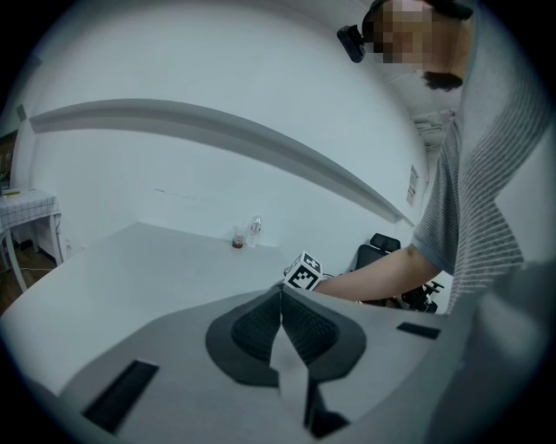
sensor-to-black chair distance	1.23 metres
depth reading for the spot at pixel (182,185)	0.68 metres
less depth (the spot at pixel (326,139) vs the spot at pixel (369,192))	The spot at pixel (326,139)
